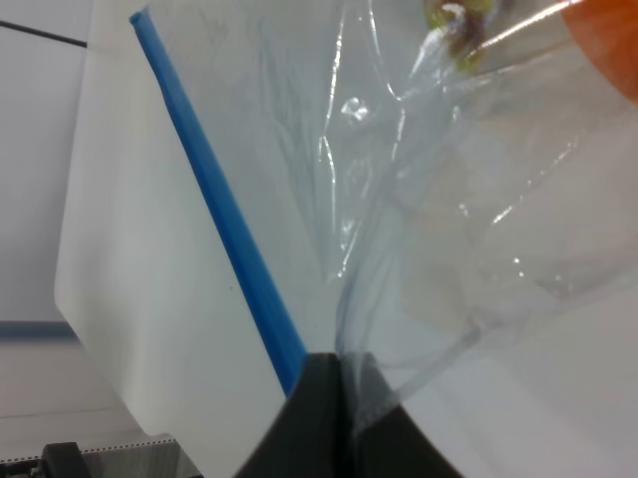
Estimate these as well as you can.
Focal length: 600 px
what is distance of the surface at (472,29) to the camera
In mm, please. A rough figure will do. Leave out the unit.
261
Are the camera and the surface at (314,201) more than 200 mm apart?
yes
From the camera's point of view, is the surface at (351,189) or the blue strip at pixel (215,209) farther away?
blue strip at pixel (215,209)
Looking at this photo, is the surface at (158,56) farther from the camera than the surface at (331,208)?
yes
Compute the depth of the surface at (100,142) in camera coordinates. In mm, please. A rough figure will do. Leave out the unit.
666
Let me know the depth of the surface at (148,296). In mm, please. A rough figure will do. Leave out the unit.
527
